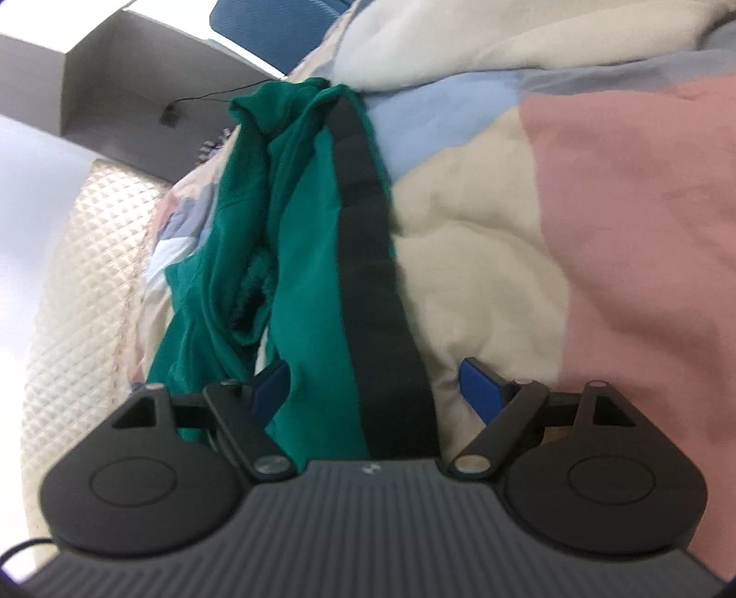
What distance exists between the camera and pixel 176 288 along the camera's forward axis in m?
0.55

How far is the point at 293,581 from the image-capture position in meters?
0.03

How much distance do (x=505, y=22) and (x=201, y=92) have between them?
1.55 metres

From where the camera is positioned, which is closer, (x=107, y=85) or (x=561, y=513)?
(x=561, y=513)

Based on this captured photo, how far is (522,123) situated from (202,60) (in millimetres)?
1523

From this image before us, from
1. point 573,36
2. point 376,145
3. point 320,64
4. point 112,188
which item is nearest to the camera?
point 573,36

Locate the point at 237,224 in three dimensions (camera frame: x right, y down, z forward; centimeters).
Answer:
(-12.7, -6.1, 30.6)

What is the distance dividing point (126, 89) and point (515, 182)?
1.81m

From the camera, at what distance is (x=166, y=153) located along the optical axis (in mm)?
1283

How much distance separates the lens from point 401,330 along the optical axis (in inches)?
6.59

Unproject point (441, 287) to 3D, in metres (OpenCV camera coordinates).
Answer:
(0.034, -0.001, 0.169)

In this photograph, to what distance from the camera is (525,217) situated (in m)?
0.14

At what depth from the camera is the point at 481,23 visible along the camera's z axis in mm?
190

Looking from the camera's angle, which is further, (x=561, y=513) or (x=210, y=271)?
(x=210, y=271)

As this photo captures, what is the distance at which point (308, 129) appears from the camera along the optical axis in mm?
304

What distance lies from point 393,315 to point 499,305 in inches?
2.11

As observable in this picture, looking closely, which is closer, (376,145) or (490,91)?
(490,91)

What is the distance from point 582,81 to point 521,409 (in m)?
0.17

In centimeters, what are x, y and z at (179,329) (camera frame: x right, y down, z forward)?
(-23.4, 4.9, 37.2)

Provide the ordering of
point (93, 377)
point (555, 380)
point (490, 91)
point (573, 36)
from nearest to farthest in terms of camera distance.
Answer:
point (555, 380) < point (573, 36) < point (490, 91) < point (93, 377)

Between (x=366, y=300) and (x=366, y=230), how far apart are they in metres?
0.05

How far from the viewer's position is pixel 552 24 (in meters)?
0.15

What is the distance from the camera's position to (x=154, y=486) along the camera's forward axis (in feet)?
0.15
